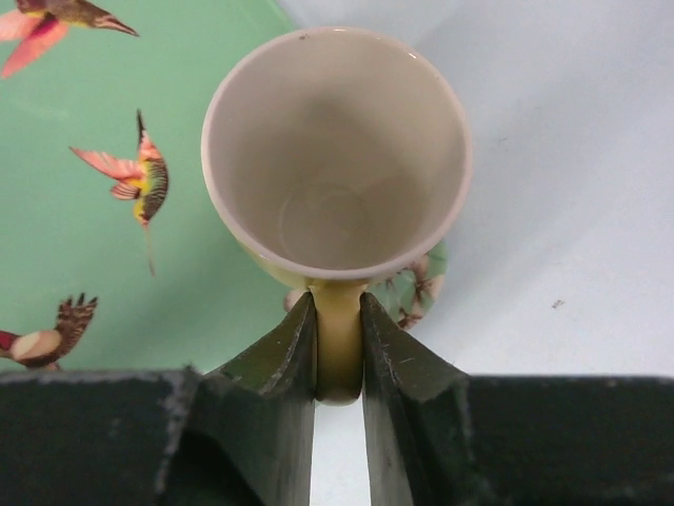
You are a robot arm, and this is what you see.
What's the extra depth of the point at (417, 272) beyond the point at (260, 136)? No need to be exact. 9 centimeters
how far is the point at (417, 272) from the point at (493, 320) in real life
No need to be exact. 6 centimeters
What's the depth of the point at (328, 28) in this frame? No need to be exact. 13 centimeters
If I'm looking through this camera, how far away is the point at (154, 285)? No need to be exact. 22 centimeters
